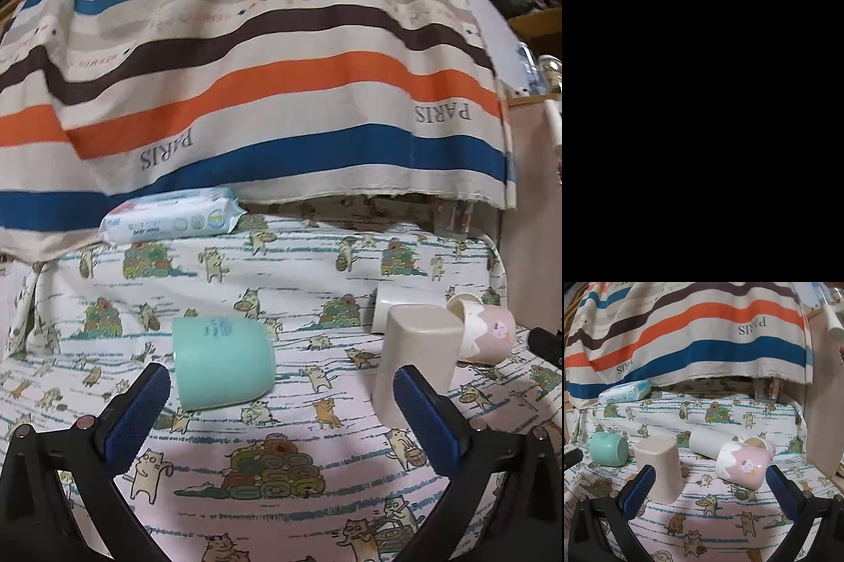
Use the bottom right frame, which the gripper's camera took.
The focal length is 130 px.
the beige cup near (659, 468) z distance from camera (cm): 17.6
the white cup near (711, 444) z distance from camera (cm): 32.4
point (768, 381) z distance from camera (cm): 34.6
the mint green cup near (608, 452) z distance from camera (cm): 25.2
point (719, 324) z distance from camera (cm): 31.1
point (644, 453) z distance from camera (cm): 17.5
